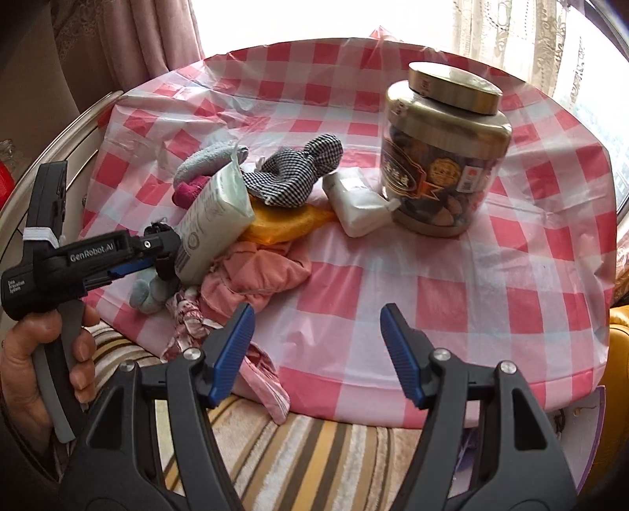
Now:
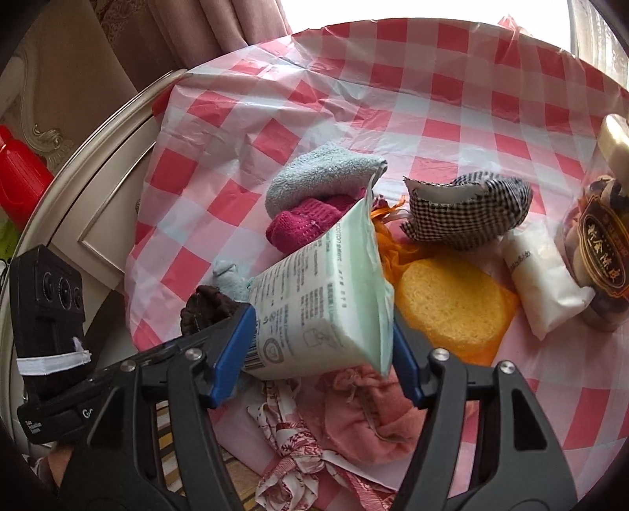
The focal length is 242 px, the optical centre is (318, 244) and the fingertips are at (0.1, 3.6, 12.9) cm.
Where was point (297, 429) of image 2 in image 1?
[189, 301]
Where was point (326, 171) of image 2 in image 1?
[208, 157]
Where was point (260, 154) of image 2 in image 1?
[172, 155]
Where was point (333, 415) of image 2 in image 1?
[205, 284]
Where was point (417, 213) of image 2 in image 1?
[259, 173]
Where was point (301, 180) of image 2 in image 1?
[194, 165]
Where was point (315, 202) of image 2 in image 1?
[201, 177]
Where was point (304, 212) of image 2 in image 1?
[194, 183]
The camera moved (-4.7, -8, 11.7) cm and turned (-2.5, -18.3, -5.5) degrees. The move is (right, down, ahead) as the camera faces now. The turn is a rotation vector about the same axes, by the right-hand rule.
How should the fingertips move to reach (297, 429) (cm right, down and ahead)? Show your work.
In image 1: (189, 301)
Lens distortion: too large to triangulate
Estimated depth ≈ 11.5 cm
Right of the camera ≈ -1.2 cm
Down from the camera ≈ 11.2 cm
Offset = (right, down, depth) − fingertips = (-1.2, 11.2, 11.5) − (0.1, 3.6, 12.9) = (-1.3, 7.6, -1.4) cm
Between the fingers? no
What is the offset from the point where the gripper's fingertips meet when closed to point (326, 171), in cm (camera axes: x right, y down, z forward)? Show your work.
In image 1: (208, 157)
Lens distortion: too large to triangulate
Estimated depth ≈ 20.8 cm
Right of the camera ≈ 0.7 cm
Down from the camera ≈ -6.5 cm
Offset = (right, down, depth) − fingertips = (0.7, -6.5, 20.8) − (0.1, 3.6, 12.9) = (0.6, -10.1, 7.9) cm
Between the fingers? no
